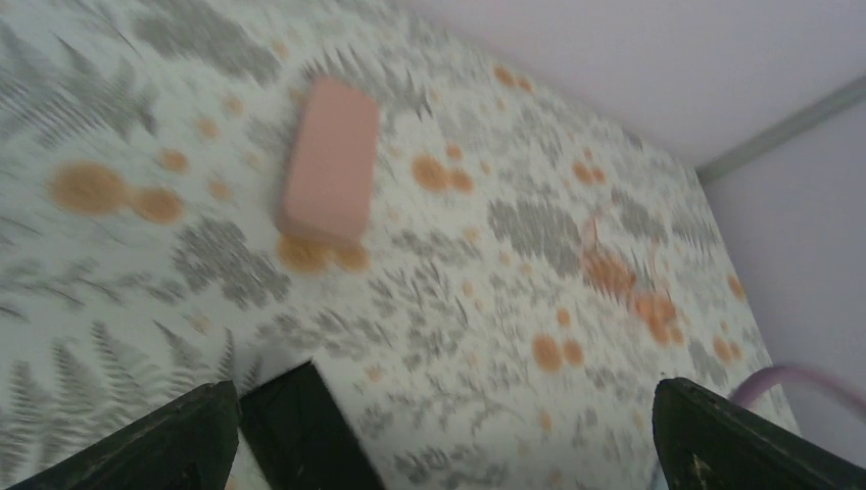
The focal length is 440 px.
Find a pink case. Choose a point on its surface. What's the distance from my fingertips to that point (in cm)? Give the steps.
Where the fingertips would meet: at (443, 403), depth: about 9.5 cm
Pink case: at (329, 181), depth: about 35.7 cm
Ahead = object depth - fingertip depth = 35.7 - 9.5 = 26.2 cm
Right of the fingertips: about -8.7 cm
Down from the fingertips: about -8.5 cm
Total distance = sqrt(ahead^2 + right^2 + down^2) = sqrt(26.2^2 + (-8.7)^2 + (-8.5)^2) = 28.9 cm
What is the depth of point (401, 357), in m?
0.36
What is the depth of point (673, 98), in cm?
74.2
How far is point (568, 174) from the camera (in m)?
0.62
